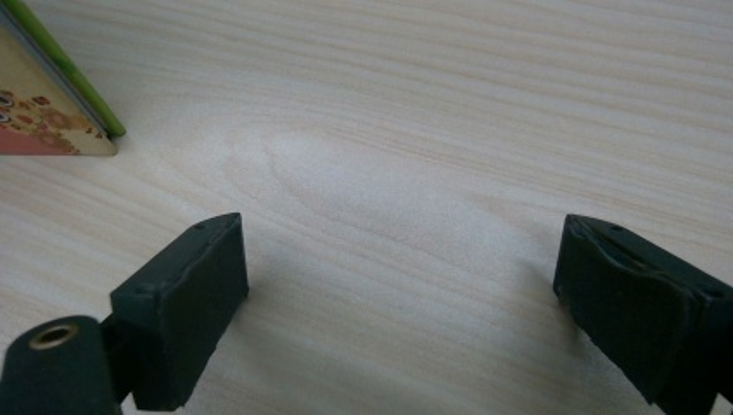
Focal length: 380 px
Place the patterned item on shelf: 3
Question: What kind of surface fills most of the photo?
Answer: A pale wood-grain surface

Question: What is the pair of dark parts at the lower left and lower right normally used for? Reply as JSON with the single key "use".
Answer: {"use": "grasping and holding objects"}

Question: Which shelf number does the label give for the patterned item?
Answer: The label says shelf 3.

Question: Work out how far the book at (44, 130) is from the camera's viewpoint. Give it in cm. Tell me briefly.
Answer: I'd say 11.4 centimeters.

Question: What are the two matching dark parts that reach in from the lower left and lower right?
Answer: Gripper fingers

